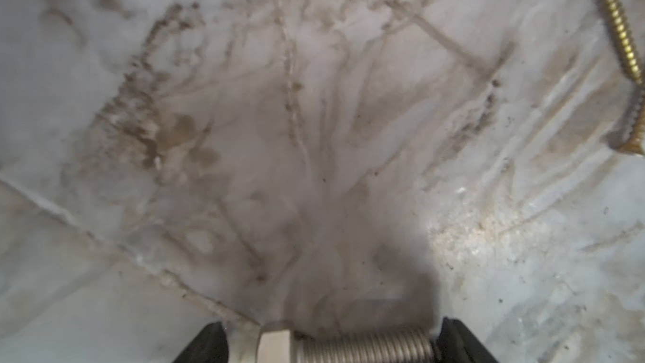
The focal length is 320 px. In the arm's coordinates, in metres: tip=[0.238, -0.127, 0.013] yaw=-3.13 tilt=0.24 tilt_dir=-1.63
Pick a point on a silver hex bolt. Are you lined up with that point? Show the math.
Silver hex bolt: pixel (344, 358)
Spot straight below the gripper: (333, 345)
Gap right in the image ≈ 0.003 m
Gap up in the image ≈ -0.002 m
Image right, in the arm's axes = (cos(yaw), sin(yaw)) = (cos(-3.13), sin(-3.13)) = (-1.000, -0.012)
Image up, in the arm's axes = (-sin(yaw), cos(yaw)) = (0.012, -1.000)
Move = gap right × image right + gap up × image up = 0.003 × (-1.000, -0.012) + (-0.002) × (0.012, -1.000) = (-0.003, 0.002) m
Target = tip + move = (0.238, -0.127) + (-0.003, 0.002) = (0.235, -0.125) m
Length of the move = √((-0.003)² + 0.002²) = 0.004 m
Lined up (within 0.02 m)? 0.004 < 0.02, so yes
